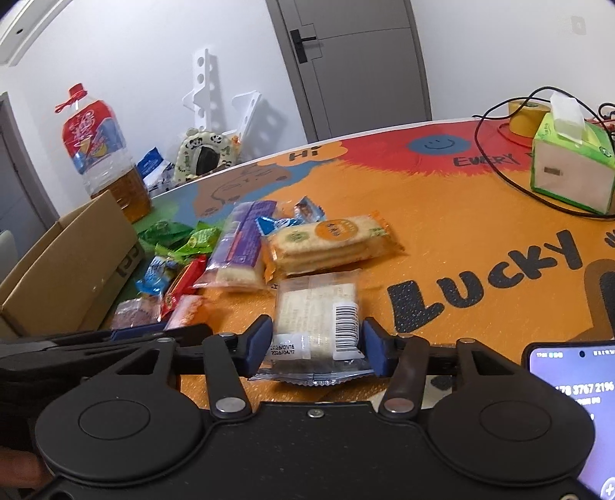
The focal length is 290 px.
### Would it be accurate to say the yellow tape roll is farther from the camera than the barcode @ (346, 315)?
yes

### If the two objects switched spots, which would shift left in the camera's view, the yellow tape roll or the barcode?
the yellow tape roll

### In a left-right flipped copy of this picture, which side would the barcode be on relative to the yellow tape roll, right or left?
right

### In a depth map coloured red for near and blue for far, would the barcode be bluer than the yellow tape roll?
no

